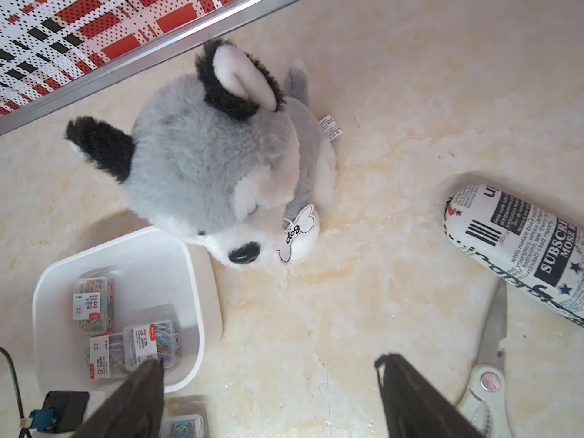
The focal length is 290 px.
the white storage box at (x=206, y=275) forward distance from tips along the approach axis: 0.21 meters
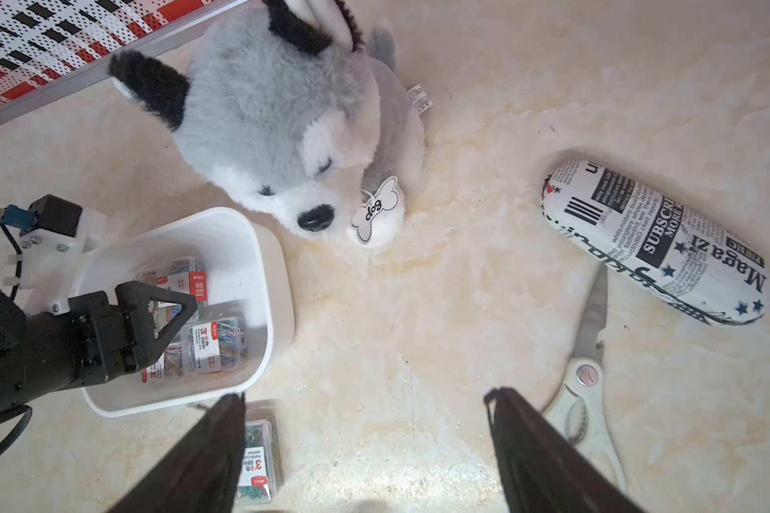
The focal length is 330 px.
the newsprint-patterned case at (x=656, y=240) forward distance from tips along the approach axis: 0.16 meters
